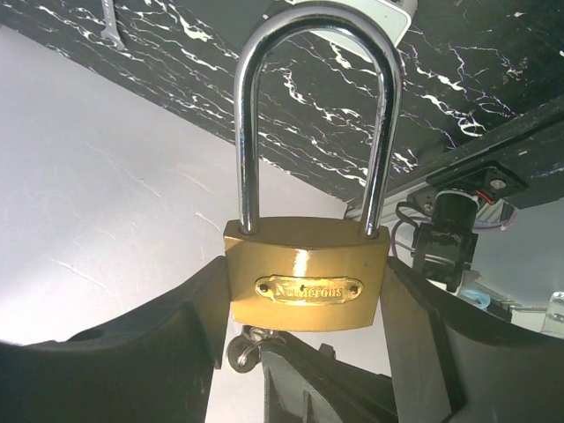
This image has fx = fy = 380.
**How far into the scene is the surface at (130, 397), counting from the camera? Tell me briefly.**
The camera sees the surface at (130, 397) at a depth of 0.063 m.

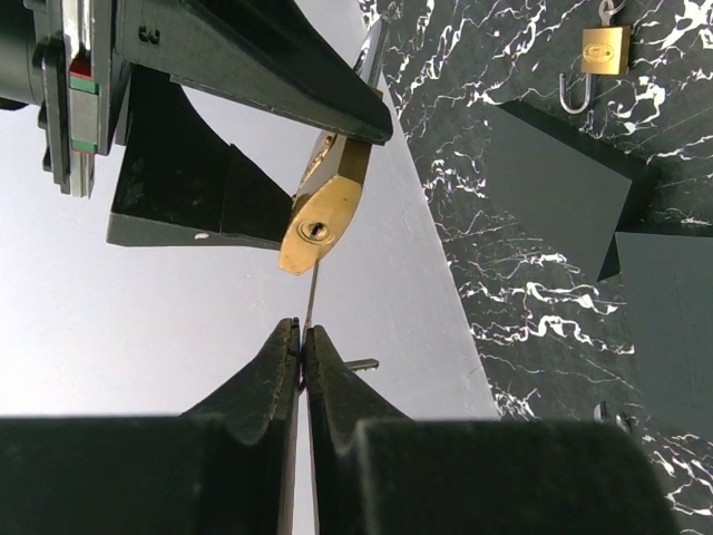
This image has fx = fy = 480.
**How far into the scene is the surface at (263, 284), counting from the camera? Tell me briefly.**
The camera sees the surface at (263, 284) at a depth of 0.664 m.

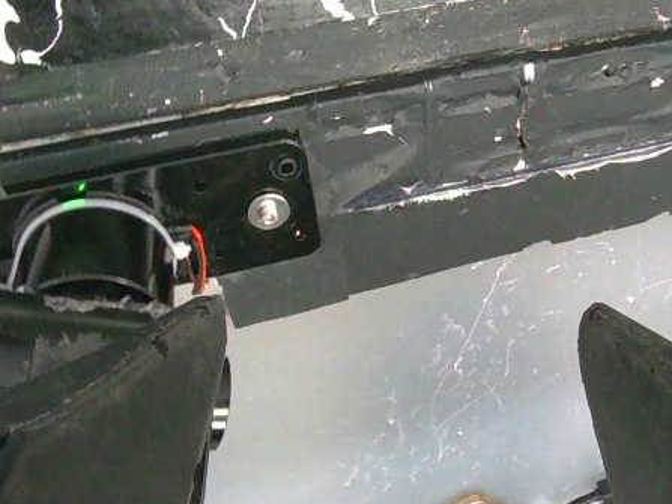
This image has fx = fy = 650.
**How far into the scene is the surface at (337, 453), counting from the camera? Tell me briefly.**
The camera sees the surface at (337, 453) at a depth of 0.472 m.

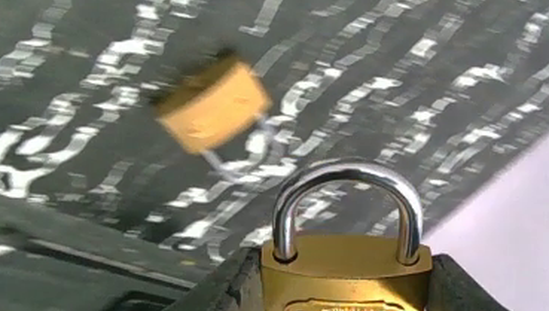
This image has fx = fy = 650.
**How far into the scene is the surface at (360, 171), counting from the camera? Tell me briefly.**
The camera sees the surface at (360, 171) at a depth of 0.125 m.

